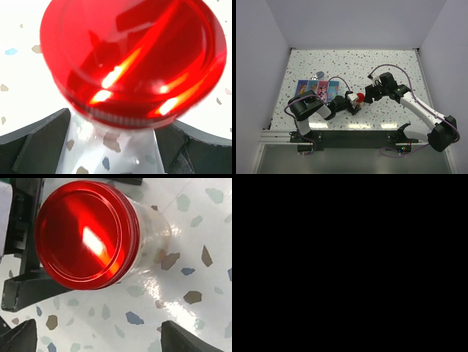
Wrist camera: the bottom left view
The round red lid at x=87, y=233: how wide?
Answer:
64 mm
